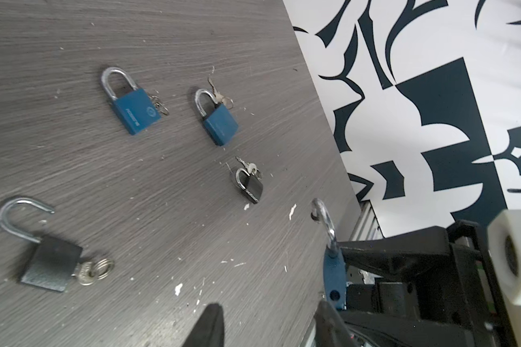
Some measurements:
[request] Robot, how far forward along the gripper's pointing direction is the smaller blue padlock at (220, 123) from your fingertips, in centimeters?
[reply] 28.4
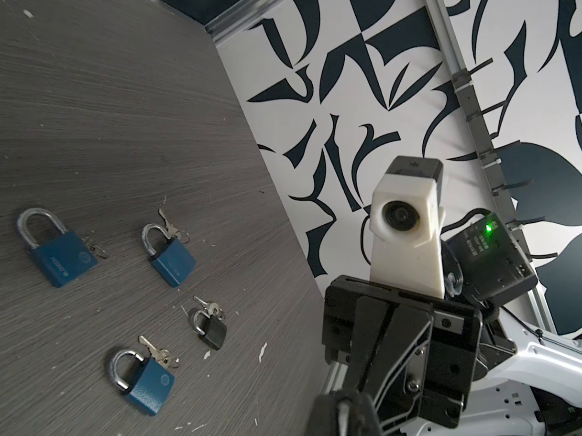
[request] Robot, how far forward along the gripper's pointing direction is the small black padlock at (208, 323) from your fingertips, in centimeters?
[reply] 25.0
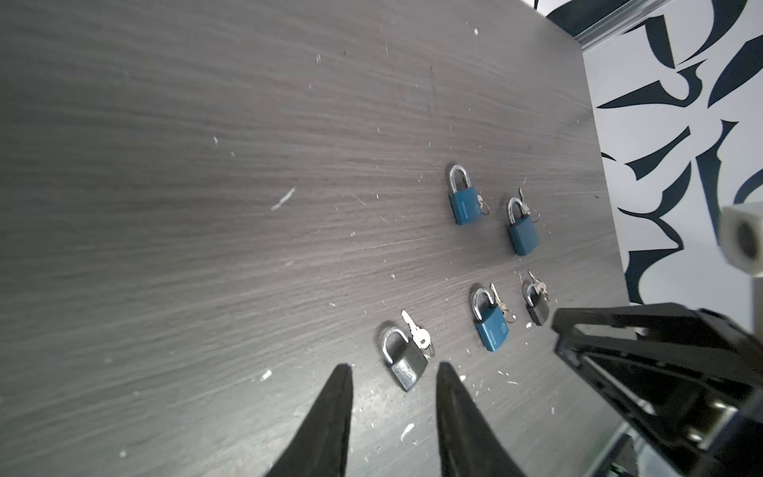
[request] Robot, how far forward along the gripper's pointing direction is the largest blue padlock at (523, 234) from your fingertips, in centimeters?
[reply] 24.8
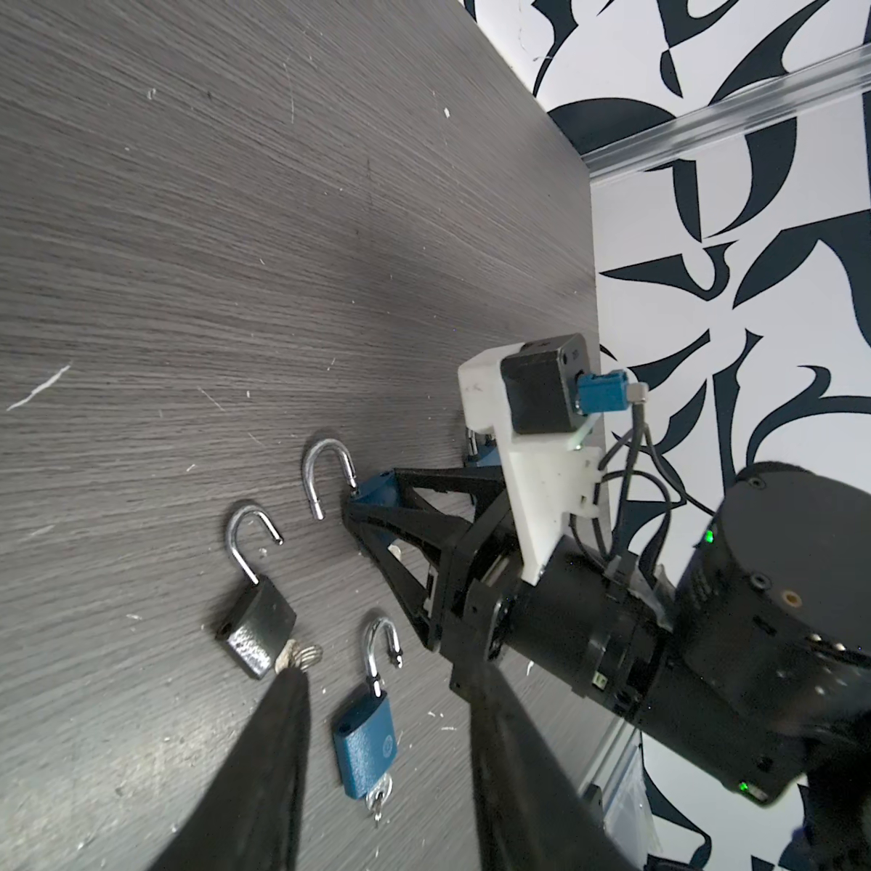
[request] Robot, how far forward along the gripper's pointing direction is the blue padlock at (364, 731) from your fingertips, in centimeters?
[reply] 10.2
